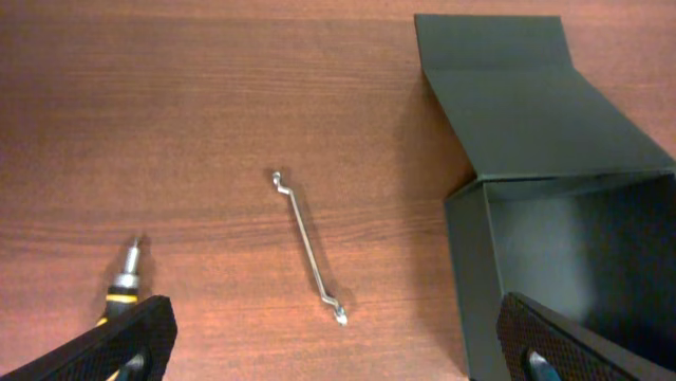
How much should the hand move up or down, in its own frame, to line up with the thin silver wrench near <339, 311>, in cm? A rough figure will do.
Move 17 centimeters down.
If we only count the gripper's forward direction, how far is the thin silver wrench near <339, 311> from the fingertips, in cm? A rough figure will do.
I'd say 17 centimeters.
